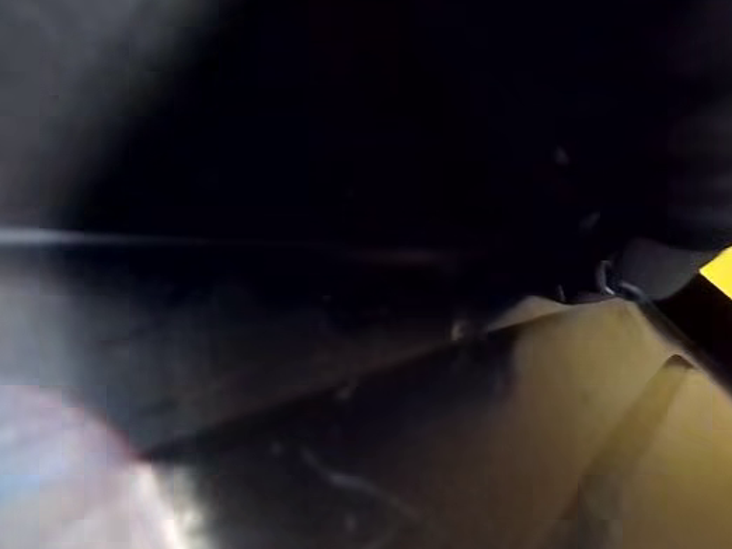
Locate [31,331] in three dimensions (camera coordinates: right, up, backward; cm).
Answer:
(-4.7, -0.8, -6.7)

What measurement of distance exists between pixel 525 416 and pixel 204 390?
0.233 feet

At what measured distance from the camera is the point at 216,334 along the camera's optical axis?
0.08 meters

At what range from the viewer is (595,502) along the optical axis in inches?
3.71

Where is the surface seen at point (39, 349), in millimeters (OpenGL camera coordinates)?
(-46, -11, -66)

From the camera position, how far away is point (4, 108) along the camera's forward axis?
7.8 cm

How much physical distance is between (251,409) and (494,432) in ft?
0.17

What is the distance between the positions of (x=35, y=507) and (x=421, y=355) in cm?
6.7

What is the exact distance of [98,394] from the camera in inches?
2.62

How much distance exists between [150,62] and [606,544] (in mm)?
132

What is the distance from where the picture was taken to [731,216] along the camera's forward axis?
0.09m

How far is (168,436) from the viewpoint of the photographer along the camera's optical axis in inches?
2.62

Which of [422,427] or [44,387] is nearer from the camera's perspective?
[44,387]

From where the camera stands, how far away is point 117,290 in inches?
2.98

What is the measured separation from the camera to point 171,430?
0.07 meters

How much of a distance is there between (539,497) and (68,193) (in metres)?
0.10

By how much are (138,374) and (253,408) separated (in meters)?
0.02

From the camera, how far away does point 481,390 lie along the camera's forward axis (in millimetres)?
99

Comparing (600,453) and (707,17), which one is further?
(600,453)

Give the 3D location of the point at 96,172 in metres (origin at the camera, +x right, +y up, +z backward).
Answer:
(-0.046, 0.017, -0.081)
